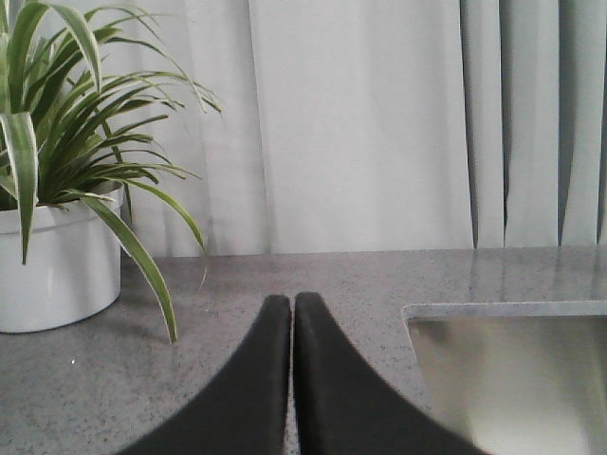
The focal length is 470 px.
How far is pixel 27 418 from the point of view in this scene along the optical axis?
349mm

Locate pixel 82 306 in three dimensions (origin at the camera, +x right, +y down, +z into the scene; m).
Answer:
(-0.224, 0.104, 0.505)

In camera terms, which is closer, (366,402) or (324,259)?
(366,402)

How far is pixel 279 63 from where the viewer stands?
24.56 inches

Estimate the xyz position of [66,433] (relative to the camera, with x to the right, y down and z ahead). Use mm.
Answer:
(-157, 157, 329)

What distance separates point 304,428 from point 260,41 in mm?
608

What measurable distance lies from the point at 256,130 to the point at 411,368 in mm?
385

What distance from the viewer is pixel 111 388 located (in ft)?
1.25

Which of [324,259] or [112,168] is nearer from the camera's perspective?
[112,168]

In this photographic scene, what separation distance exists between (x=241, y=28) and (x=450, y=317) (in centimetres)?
44.2

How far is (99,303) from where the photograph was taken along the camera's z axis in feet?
1.71

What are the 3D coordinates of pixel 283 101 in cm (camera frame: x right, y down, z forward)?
(-1.2, -14.6, 63.1)

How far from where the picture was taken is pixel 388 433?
0.06 meters

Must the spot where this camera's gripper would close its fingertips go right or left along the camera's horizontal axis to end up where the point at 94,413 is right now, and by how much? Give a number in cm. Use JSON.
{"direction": "left", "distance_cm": 14.7}

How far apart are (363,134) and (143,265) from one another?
1.142 ft

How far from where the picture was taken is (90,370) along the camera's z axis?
0.41 metres

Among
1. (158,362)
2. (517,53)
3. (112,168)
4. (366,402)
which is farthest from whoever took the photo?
(517,53)

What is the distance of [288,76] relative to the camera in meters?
0.63

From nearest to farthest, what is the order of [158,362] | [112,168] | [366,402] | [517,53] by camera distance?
[366,402]
[158,362]
[112,168]
[517,53]

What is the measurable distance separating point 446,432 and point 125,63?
0.68 metres

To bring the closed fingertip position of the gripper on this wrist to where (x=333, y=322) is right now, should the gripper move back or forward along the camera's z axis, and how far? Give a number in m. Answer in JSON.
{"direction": "back", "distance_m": 0.022}

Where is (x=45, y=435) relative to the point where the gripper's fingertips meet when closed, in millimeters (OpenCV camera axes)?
(-173, 128, 210)

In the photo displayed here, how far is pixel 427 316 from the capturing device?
495 millimetres

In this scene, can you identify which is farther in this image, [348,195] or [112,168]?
[348,195]

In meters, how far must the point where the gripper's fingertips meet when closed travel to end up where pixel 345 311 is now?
0.38

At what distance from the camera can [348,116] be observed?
2.072ft
